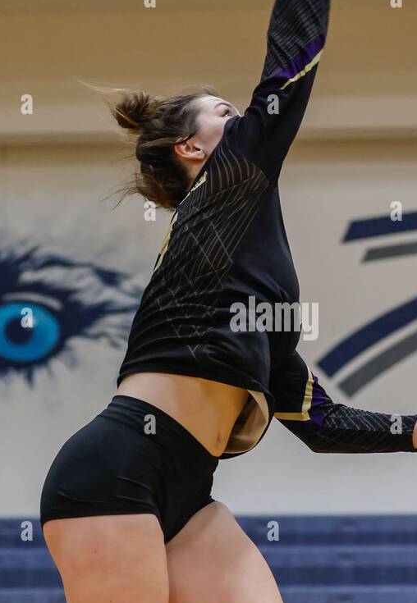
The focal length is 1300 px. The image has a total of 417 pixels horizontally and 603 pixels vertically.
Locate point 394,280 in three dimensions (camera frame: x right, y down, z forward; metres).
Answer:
(1.15, -0.13, 8.01)

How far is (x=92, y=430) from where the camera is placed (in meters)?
2.62

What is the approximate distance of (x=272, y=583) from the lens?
106 inches

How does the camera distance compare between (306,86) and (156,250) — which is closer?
(306,86)

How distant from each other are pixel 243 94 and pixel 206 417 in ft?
19.1

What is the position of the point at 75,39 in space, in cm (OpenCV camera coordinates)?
(-84, -165, 835)

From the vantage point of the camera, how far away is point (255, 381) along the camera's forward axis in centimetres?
266

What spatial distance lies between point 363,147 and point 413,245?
70 centimetres

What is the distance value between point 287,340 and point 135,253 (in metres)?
5.31

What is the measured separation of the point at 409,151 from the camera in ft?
26.7

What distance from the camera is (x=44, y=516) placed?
2580 mm

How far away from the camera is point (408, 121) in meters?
8.00

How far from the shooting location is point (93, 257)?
816 centimetres

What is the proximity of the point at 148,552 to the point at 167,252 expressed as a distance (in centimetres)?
65

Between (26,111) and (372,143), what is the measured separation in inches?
85.4

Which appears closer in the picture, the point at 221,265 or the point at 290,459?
the point at 221,265

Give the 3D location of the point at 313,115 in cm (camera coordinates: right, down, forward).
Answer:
(66, -116, 811)

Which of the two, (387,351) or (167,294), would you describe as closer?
(167,294)

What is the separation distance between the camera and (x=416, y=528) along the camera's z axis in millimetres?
7388

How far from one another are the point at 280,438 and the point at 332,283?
101 cm

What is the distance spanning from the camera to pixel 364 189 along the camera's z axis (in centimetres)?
812
